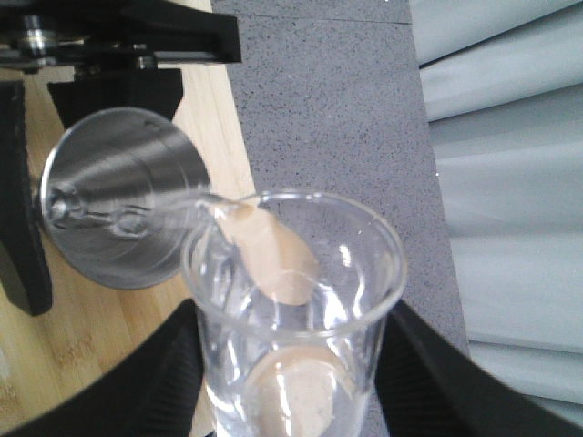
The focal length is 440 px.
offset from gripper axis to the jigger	Left 5cm, up 4cm
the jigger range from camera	13cm
